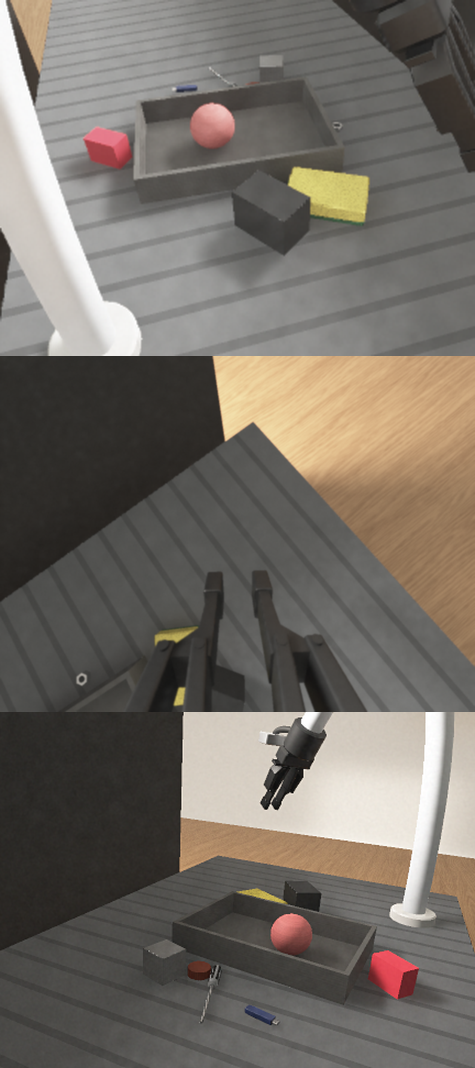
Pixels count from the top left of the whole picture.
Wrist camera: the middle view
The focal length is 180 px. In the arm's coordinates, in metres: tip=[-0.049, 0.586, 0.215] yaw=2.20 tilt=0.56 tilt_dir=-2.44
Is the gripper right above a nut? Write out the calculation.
Nut: at (81, 679)
Going straight down, the gripper lands at: (240, 572)
Error right in the image ≈ -0.269 m
Error up in the image ≈ -0.165 m
Image right, in the arm's axes = (cos(yaw), sin(yaw)) = (cos(2.20), sin(2.20)) = (-0.589, 0.808)
Image up, in the arm's axes = (-sin(yaw), cos(yaw)) = (-0.808, -0.589)
Move = error right × image right + error up × image up = -0.269 × (-0.589, 0.808) + (-0.165) × (-0.808, -0.589) = (0.292, -0.120) m
Goal = tip + move = (-0.049, 0.586) + (0.292, -0.120) = (0.243, 0.466) m
Length of the move = √(0.292² + (-0.120)²) = 0.316 m
Lined up (within 0.02 m)? 0.316 ≥ 0.02, so no
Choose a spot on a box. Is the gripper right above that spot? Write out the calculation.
Box: at (228, 691)
Going straight down, the gripper lands at: (240, 572)
Error right in the image ≈ -0.022 m
Error up in the image ≈ -0.157 m
Image right, in the arm's axes = (cos(yaw), sin(yaw)) = (cos(2.20), sin(2.20)) = (-0.589, 0.808)
Image up, in the arm's axes = (-sin(yaw), cos(yaw)) = (-0.808, -0.589)
Move = error right × image right + error up × image up = -0.022 × (-0.589, 0.808) + (-0.157) × (-0.808, -0.589) = (0.140, 0.075) m
Goal = tip + move = (-0.049, 0.586) + (0.140, 0.075) = (0.091, 0.661) m
Length of the move = √(0.140² + 0.075²) = 0.159 m
Lined up (within 0.02 m)? 0.159 ≥ 0.02, so no
